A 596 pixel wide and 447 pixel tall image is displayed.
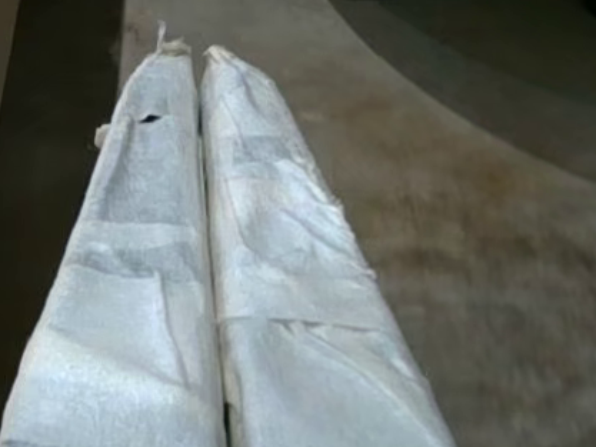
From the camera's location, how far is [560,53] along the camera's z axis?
51.83 inches

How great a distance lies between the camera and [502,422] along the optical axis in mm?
909

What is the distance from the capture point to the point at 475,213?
1.083 meters

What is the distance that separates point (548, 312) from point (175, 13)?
595 mm

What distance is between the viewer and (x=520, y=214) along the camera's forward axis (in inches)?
43.04

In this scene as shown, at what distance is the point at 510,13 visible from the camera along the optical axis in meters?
1.369

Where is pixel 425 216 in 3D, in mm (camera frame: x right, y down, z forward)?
(131, -10, 1065)

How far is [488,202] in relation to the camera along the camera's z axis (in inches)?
43.21

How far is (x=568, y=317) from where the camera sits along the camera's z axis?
1008 millimetres

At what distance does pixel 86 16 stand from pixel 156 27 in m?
0.096

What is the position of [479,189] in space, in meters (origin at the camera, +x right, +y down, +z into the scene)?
(0.195, -0.041, 1.110)

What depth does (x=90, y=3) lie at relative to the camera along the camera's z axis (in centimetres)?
122.3

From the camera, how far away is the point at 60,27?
117.7cm

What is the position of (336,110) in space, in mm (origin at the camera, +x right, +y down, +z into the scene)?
(42, -138, 1159)
